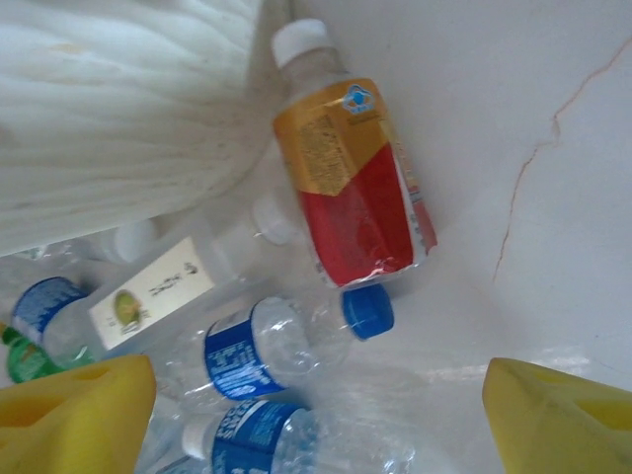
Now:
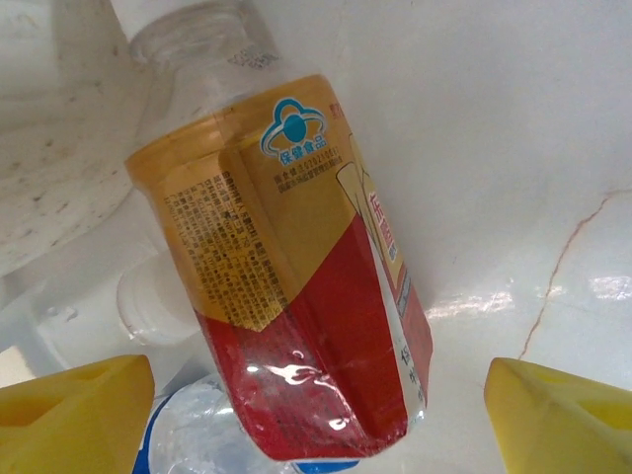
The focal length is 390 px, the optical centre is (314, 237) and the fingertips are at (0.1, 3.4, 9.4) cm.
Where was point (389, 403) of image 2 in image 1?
[403, 238]
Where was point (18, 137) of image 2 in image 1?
[225, 108]
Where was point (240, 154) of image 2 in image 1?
[333, 106]
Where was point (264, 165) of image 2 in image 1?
[343, 112]
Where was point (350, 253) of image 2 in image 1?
[383, 158]
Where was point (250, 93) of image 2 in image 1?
[337, 81]
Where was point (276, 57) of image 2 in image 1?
[349, 72]
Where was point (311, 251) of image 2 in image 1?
[364, 153]
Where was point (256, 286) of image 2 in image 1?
[335, 170]
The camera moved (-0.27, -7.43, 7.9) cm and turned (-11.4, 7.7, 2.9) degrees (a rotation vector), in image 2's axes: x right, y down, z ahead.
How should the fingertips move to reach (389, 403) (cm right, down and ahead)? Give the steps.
Same point in image 1: (403, 238)
Lens distortion: small
With the camera's turn undone = (403, 238) rotated by (11.4, -7.7, -2.9) degrees = (348, 157)
Parallax in y = 157 - 403 = -246 px
Pixels from centre = 157 - 237 = -80 px
Depth = (focal length * move down - pixels from centre * move ahead) / parallax = (390 * (-7.43) - (-80) * 7.9) / (-246) = (-2897.7 - (-632)) / (-246) = -2265.7 / (-246) = 9.2 cm
Right of the camera = (x - centre x) * depth / focal length = (389 - 314) * 9.2 / 390 = 1.8 cm
Down from the camera = (y - centre y) * depth / focal length = (403 - 237) * 9.2 / 390 = 3.9 cm
From the fingertips = (right, down, depth) - fingertips = (1.8, 3.9, 9.2) - (0.1, 3.4, 9.4) = (1.7, 0.5, -0.2) cm
Would the fingertips close on that exact spot? yes
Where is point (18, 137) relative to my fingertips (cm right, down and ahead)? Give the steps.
Same point in image 1: (225, 108)
Lens distortion: small
With the camera's turn undone = (225, 108) rotated by (11.4, -7.7, -2.9) degrees = (147, 13)
Parallax in x = 147 - 18 = 129 px
Pixels from centre = 147 - 314 = -167 px
Depth = (focal length * move right - pixels from centre * move ahead) / parallax = (390 * (-0.27) - (-167) * 7.9) / 129 = (-105.3 - (-1319.3)) / 129 = 1214 / 129 = 9.4 cm
Right of the camera = (x - centre x) * depth / focal length = (18 - 314) * 9.4 / 390 = -7.1 cm
Down from the camera = (y - centre y) * depth / focal length = (137 - 237) * 9.4 / 390 = -2.4 cm
From the fingertips = (right, down, depth) - fingertips = (-7.1, -2.4, 9.4) - (0.1, 3.4, 9.4) = (-7.2, -5.8, 0.0) cm
Would the fingertips close on that exact spot? no
